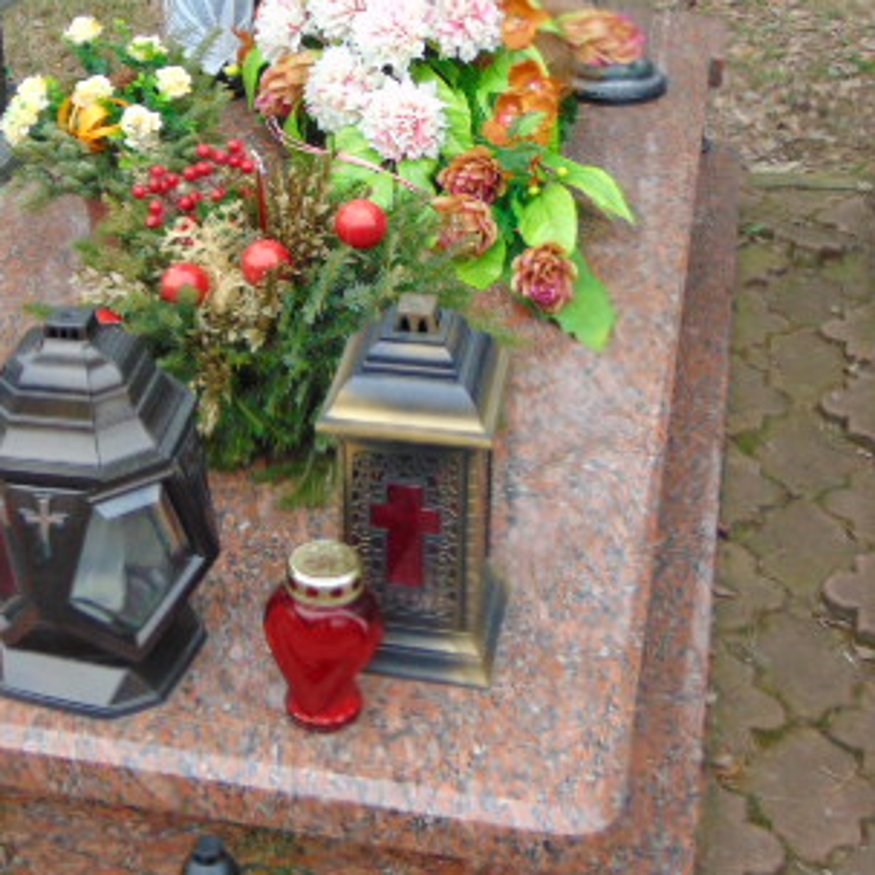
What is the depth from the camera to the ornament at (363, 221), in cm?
183.8
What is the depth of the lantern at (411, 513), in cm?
158.5
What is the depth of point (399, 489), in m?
1.51
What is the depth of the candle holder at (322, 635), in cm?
152.6
